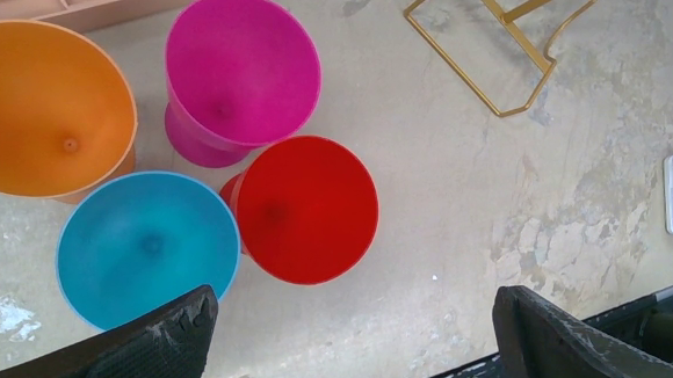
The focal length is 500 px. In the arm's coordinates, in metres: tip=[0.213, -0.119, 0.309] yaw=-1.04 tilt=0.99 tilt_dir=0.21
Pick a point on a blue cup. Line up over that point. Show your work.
Blue cup: pixel (150, 240)
Spot straight below the gripper: (268, 275)
Error right in the picture ≈ -0.059 m
Error up in the picture ≈ 0.021 m
Picture right, in the arm's axes = (cos(yaw), sin(yaw)) = (cos(-1.04), sin(-1.04)) = (0.506, -0.862)
Picture up, in the arm's axes = (-sin(yaw), cos(yaw)) = (0.862, 0.506)
Move = error right × picture right + error up × picture up = -0.059 × (0.506, -0.862) + 0.021 × (0.862, 0.506) = (-0.012, 0.061) m
New position = tip + move = (0.213, -0.119) + (-0.012, 0.061) = (0.201, -0.058) m
Distance to move = √((-0.012)² + 0.061²) = 0.062 m
Lined up to begin with (within 0.02 m)? 0.062 ≥ 0.02, so no
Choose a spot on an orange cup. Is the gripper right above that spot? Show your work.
Orange cup: pixel (23, 101)
Spot straight below the gripper: (268, 275)
Error right in the picture ≈ -0.127 m
Error up in the picture ≈ 0.098 m
Picture right, in the arm's axes = (cos(yaw), sin(yaw)) = (cos(-1.04), sin(-1.04)) = (0.506, -0.862)
Picture up, in the arm's axes = (-sin(yaw), cos(yaw)) = (0.862, 0.506)
Move = error right × picture right + error up × picture up = -0.127 × (0.506, -0.862) + 0.098 × (0.862, 0.506) = (0.020, 0.159) m
New position = tip + move = (0.213, -0.119) + (0.020, 0.159) = (0.233, 0.040) m
Distance to move = √(0.020² + 0.159²) = 0.160 m
Lined up (within 0.02 m)? 0.160 ≥ 0.02, so no
